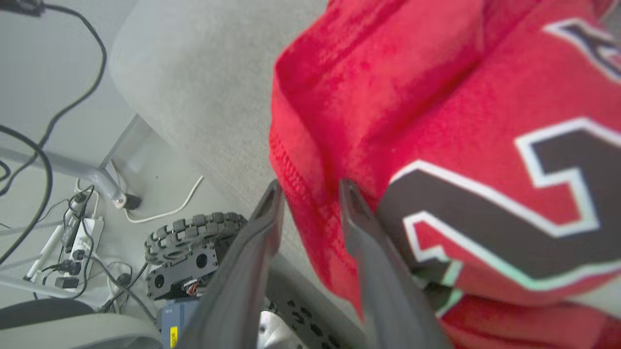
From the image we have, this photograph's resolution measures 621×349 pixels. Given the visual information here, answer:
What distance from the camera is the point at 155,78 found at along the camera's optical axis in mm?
263

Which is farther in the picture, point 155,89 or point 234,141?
point 155,89

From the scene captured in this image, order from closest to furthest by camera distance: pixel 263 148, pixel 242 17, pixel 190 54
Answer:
pixel 263 148 < pixel 242 17 < pixel 190 54

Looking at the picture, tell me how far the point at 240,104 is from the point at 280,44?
0.192ft

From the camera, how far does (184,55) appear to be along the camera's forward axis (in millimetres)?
246

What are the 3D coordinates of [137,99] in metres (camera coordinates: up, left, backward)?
(0.086, 0.202, -0.272)

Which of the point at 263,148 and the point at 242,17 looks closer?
the point at 263,148

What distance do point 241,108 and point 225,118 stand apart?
19 millimetres

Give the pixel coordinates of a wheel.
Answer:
(193,230)

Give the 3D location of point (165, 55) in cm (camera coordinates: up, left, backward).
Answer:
(13.3, 16.2, -26.2)

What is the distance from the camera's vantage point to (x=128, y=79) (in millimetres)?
288

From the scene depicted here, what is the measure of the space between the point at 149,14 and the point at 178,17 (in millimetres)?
69

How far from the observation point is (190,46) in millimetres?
245

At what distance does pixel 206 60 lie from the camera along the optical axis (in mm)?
228

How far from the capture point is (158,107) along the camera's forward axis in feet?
0.818

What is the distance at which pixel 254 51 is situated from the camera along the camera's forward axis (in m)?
0.202

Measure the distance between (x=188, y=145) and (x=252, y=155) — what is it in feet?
0.248

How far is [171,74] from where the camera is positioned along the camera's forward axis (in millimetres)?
251
